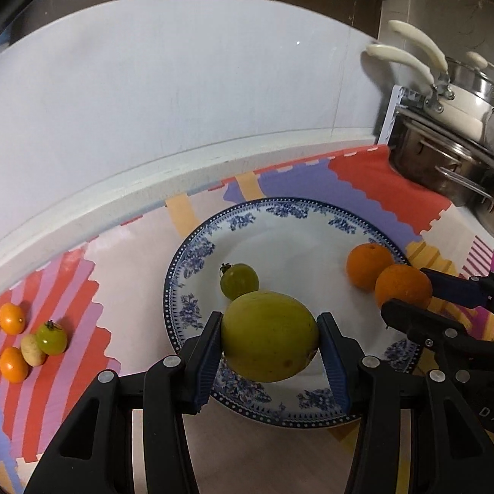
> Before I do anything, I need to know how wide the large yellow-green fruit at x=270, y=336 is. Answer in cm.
4.3 centimetres
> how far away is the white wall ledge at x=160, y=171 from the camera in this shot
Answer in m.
0.212 metres
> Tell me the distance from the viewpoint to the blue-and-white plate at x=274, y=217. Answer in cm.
23.2 centimetres
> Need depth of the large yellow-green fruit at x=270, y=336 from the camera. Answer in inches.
3.5 inches
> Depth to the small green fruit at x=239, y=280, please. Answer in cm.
16.1 centimetres
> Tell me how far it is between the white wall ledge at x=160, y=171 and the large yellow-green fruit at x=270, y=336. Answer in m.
0.207 metres
